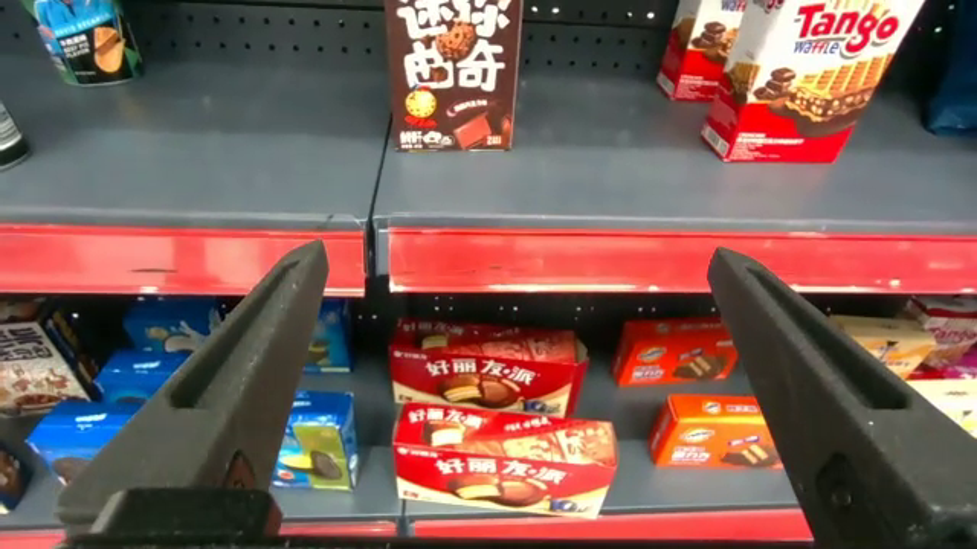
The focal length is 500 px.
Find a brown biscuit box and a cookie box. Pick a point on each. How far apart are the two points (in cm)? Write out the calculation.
Brown biscuit box: at (452, 38), depth ≈ 31.8 cm
Cookie box: at (480, 458), depth ≈ 50.4 cm
Offset across the image ≈ 33.9 cm
Depth offset = 50.4 − 31.8 = 18.6 cm
Straight-line distance = √(offset across the image² + depth offset²) = √(33.9² + 18.6²) = 38.7 cm
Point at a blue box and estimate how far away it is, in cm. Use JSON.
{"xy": [316, 456], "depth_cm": 52.7}
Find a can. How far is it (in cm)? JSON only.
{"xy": [83, 25], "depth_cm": 40.0}
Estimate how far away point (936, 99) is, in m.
0.47
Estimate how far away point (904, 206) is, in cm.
34.0
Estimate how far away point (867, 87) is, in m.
0.36
